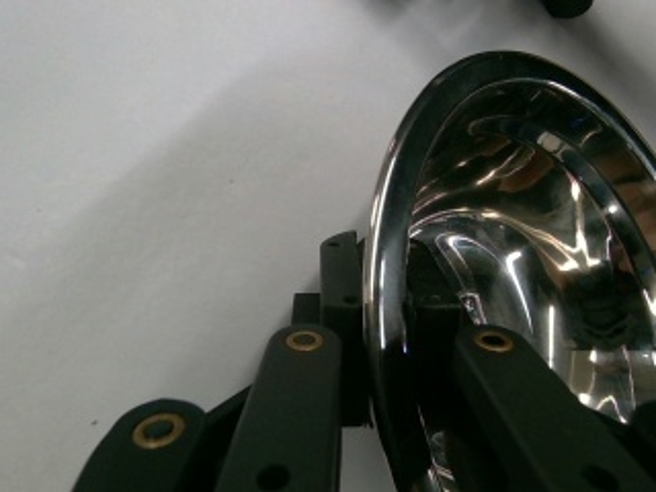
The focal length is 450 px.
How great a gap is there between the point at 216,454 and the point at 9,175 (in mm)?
93

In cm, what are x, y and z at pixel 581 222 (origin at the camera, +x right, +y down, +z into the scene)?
(9.8, -0.9, 17.1)

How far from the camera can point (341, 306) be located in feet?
0.265

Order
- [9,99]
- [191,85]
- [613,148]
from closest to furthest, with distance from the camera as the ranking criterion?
[9,99] → [191,85] → [613,148]

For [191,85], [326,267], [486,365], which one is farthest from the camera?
[191,85]

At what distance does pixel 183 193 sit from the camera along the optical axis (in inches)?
5.13

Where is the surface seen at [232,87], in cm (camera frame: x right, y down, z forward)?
(-3.1, -5.2, 14.5)

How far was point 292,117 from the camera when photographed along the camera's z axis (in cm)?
15.3

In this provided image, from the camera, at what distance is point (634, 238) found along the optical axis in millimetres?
167

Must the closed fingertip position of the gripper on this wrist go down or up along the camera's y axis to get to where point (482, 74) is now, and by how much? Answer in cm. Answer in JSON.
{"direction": "up", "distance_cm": 5.0}

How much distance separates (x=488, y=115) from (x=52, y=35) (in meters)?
0.130

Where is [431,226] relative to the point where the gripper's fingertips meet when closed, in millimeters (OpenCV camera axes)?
(26, -15, 46)

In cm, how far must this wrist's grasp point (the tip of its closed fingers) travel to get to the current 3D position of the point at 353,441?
4.8

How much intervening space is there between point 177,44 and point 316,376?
0.397ft

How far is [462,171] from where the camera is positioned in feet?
0.514

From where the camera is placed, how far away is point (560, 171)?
16.8cm

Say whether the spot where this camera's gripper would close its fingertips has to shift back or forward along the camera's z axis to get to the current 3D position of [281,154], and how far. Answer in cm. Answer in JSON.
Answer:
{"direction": "forward", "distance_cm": 3.4}

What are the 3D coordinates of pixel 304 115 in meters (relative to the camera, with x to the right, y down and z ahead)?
(-0.008, -0.045, 0.155)

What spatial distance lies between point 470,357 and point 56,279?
10.0cm

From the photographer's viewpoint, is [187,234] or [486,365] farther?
[187,234]

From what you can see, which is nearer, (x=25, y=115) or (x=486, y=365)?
(x=486, y=365)

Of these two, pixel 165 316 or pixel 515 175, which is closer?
pixel 165 316

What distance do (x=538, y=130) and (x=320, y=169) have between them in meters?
0.080

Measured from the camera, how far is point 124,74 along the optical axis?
5.14 inches

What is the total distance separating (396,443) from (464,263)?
0.102 metres

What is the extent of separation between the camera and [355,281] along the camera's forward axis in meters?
0.089

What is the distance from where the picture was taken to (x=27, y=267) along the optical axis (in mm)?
109
